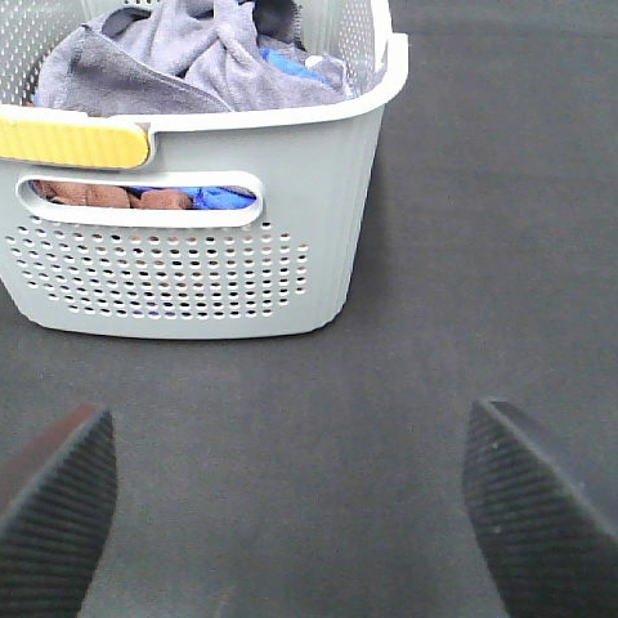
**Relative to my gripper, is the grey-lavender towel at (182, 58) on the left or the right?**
Left.

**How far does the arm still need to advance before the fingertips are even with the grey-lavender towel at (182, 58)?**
Roughly 0.423 meters.

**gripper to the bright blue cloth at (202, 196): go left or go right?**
Left.

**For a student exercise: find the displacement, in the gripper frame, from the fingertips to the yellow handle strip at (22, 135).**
0.113 meters to the left, then 0.033 meters up, then 0.182 meters forward.

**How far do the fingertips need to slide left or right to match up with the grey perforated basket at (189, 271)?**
0.053 meters to the left.

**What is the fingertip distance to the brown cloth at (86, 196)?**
Roughly 0.355 meters.

